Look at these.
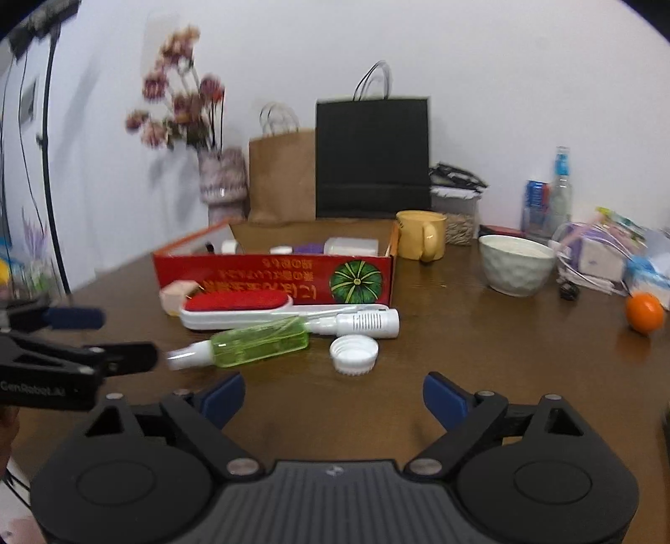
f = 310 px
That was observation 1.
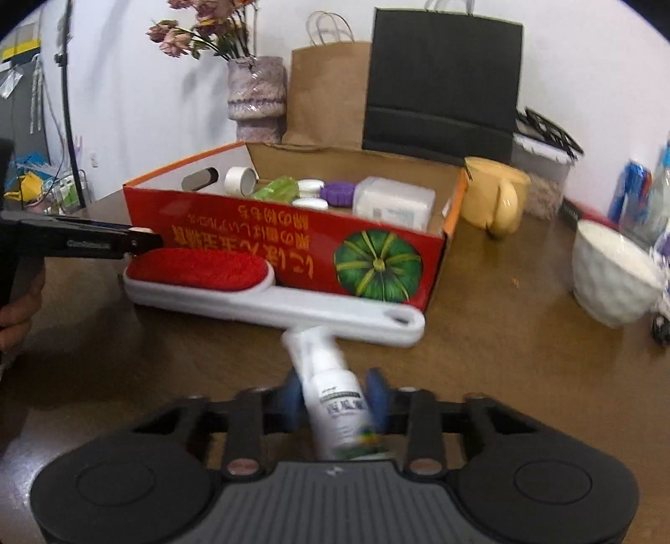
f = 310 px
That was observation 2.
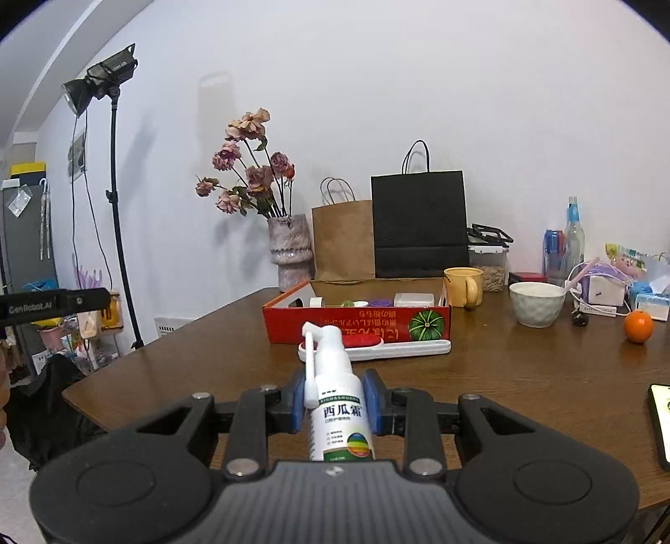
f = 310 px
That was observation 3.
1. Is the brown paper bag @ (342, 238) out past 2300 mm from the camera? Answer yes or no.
No
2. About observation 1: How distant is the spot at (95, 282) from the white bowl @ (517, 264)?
753 mm
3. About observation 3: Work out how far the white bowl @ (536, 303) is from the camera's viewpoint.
474 mm
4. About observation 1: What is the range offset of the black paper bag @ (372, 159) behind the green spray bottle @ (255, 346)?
343 mm
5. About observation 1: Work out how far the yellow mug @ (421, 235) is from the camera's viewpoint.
516 mm
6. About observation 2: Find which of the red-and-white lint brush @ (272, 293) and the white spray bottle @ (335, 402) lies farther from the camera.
The red-and-white lint brush
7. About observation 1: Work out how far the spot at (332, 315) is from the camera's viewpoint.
303 mm
